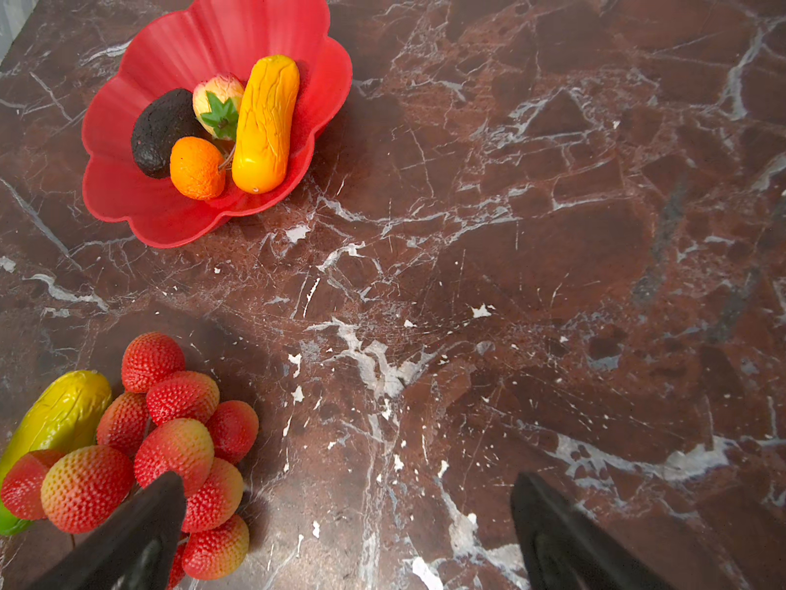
(1) To tap the dark avocado on the edge nearest to the gripper, which edge should the gripper aim for, right or left as seen by the camera?
Solution: right
(2) If the gripper's shell got scuffed by the dark avocado, which side, left or right in the camera's view, would the scuff most likely be on?
Solution: left
(3) To set a sponge in the same half of the image as the fruit bowl seen at (207,40), should the robot put it in the right or left half?
Solution: left
